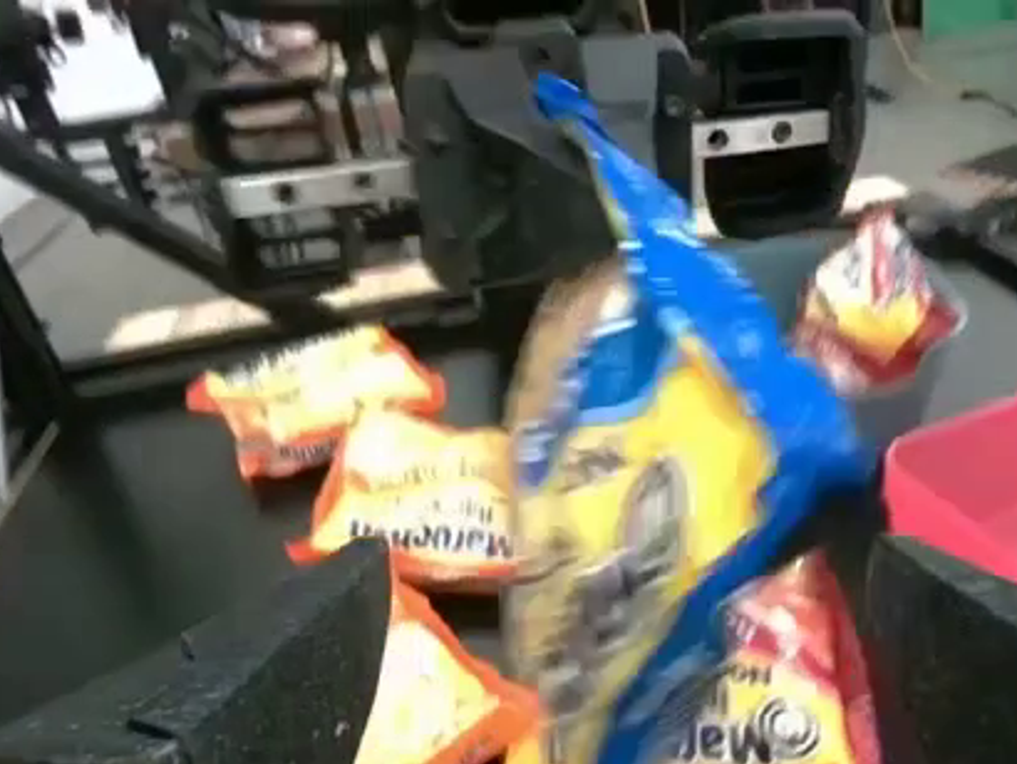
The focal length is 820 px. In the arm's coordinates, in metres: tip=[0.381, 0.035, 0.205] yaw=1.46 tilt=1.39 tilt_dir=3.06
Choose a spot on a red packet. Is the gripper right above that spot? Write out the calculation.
Red packet: pixel (740, 723)
Spot straight below the gripper: below the picture
Gap right in the picture ≈ 0.022 m
Gap up in the picture ≈ 0.106 m
Picture right, in the arm's axes = (cos(yaw), sin(yaw)) = (cos(1.46), sin(1.46)) = (0.111, 0.994)
Picture up, in the arm's axes = (-sin(yaw), cos(yaw)) = (-0.994, 0.111)
Move = gap right · picture right + gap up · picture up = 0.022 · (0.111, 0.994) + 0.106 · (-0.994, 0.111) = (-0.103, 0.034) m
Goal = tip + move = (0.381, 0.035) + (-0.103, 0.034) = (0.278, 0.069) m
Distance to move = √((-0.103)² + 0.034²) = 0.108 m
Lined up (within 0.02 m)? 0.108 ≥ 0.02, so no
